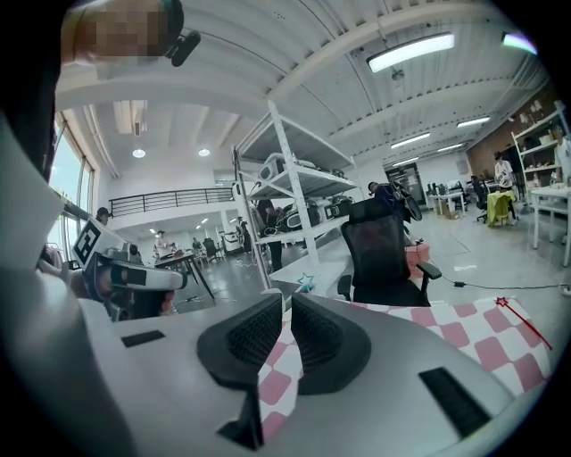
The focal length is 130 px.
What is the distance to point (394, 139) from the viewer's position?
3.079 m

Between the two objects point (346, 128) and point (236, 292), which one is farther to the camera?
point (346, 128)

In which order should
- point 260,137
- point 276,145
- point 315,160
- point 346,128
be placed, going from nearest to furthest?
point 260,137 < point 276,145 < point 315,160 < point 346,128

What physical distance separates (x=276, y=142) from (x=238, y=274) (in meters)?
2.728

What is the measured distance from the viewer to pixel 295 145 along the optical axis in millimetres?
1238

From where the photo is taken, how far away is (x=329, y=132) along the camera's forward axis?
8.866 feet

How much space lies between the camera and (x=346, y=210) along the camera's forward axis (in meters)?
1.567

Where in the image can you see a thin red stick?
(524,321)

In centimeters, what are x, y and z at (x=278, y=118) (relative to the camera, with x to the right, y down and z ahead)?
(-4.0, -76.9, 79.7)

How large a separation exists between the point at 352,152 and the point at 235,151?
4234 millimetres

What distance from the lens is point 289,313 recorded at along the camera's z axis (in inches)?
19.32

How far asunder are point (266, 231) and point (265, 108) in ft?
5.590

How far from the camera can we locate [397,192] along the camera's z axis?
1743 mm

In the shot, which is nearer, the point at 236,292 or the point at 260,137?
the point at 260,137

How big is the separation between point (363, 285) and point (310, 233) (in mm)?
706

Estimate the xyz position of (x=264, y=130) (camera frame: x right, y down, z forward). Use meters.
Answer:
(-0.158, -0.764, 0.925)

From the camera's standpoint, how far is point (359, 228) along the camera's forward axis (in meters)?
1.037

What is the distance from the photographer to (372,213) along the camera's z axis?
3.213 feet
